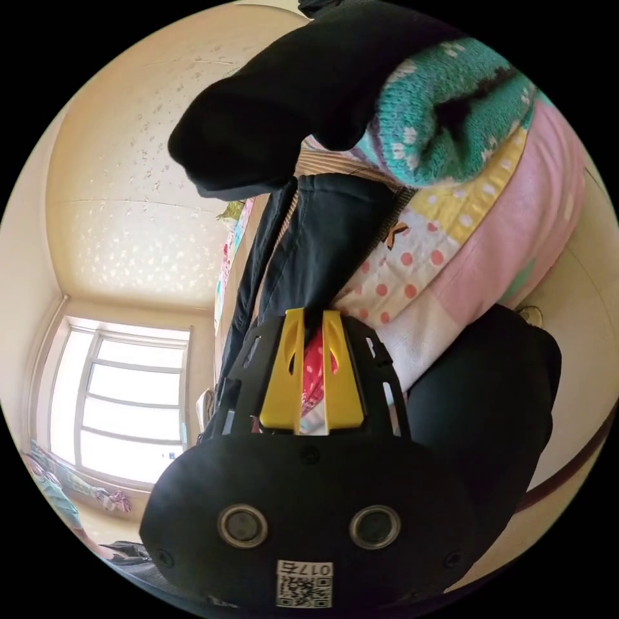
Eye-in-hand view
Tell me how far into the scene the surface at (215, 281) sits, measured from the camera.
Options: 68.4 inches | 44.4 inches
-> 68.4 inches
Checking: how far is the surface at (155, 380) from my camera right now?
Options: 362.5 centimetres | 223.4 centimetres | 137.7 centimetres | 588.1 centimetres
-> 137.7 centimetres
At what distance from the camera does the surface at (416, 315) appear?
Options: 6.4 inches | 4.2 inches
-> 4.2 inches
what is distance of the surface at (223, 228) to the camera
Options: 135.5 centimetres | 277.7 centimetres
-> 135.5 centimetres
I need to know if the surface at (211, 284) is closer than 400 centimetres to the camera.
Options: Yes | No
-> Yes
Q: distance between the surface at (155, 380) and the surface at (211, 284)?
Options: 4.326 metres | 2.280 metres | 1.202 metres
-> 1.202 metres
